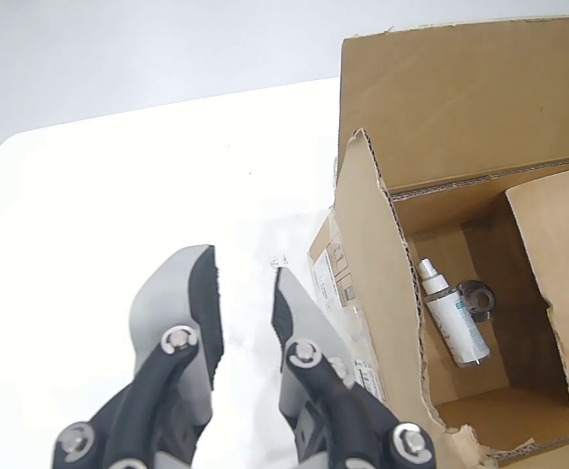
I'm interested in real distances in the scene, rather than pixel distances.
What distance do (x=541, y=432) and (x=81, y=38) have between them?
1.81 metres

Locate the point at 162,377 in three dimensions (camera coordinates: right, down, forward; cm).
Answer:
(-2.8, 3.3, 6.7)

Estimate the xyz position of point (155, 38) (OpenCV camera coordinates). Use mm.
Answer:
(-536, -819, 1325)

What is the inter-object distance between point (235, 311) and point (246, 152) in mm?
235

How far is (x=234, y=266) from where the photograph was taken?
0.42 metres

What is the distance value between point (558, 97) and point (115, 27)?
1.61 metres

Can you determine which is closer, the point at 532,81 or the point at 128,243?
the point at 532,81

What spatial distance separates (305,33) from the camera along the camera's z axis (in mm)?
1400

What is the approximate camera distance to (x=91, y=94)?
1.21 metres

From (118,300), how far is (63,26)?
1544mm

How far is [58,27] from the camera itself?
1307mm

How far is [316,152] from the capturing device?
0.49 m

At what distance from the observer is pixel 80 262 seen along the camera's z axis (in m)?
0.41

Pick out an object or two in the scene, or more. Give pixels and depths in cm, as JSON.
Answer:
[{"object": "spray bottle", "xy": [453, 316], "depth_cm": 39.1}, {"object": "box", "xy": [493, 90], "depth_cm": 25.8}]

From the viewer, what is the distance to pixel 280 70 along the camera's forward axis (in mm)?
1327

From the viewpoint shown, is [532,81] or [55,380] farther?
[55,380]

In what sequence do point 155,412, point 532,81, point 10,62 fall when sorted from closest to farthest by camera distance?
1. point 155,412
2. point 532,81
3. point 10,62

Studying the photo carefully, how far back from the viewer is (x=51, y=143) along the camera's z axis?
458mm
